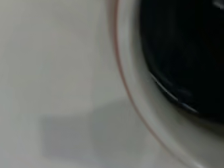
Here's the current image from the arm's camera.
> depth from camera for pixel (81, 162)
216 mm
> How far away does pixel (10, 84) sit from the point where this was shot?
207 mm
> Are the camera and pixel (76, 123) separated by more than 90 mm? (Y/N)
Y
> From where this photo was taken, how far away is pixel (51, 57)?
200 mm
